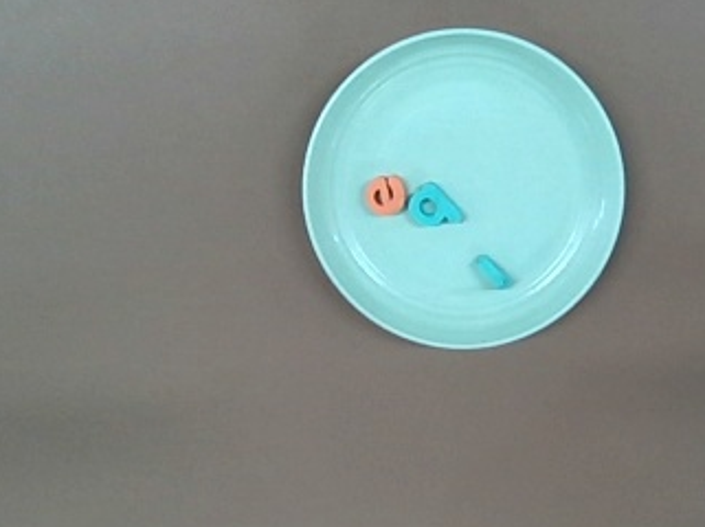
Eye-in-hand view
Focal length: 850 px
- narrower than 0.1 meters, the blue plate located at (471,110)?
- no
